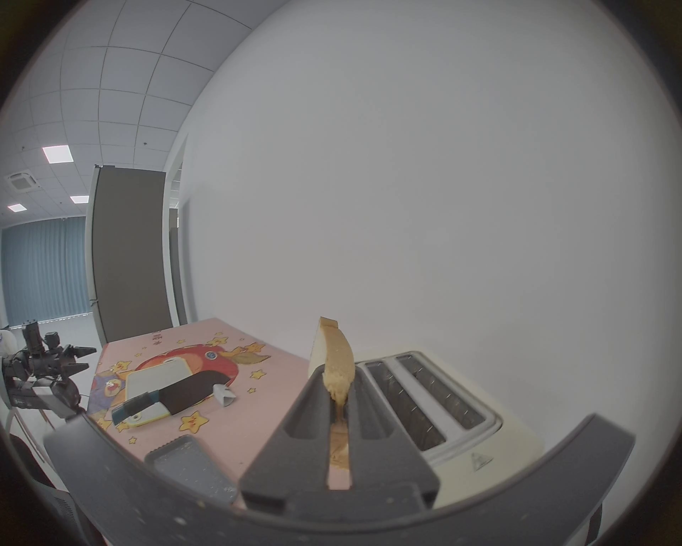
far object the spot at [200, 146] vs the spot at [401, 212] ... the spot at [200, 146]
the spot at [469, 257] ↔ the spot at [331, 188] distance ... 0.317 meters
distance camera to the spot at [302, 298] ... 0.480 meters
real distance the spot at [415, 239] to the spot at [302, 298] ... 0.314 meters
deeper of the spot at [415, 239] and the spot at [469, 257] ... the spot at [415, 239]
larger camera distance the spot at [331, 188] or the spot at [436, 336] ... the spot at [331, 188]
straight-line distance the spot at [436, 336] to the spot at [200, 146] ... 1.662 meters
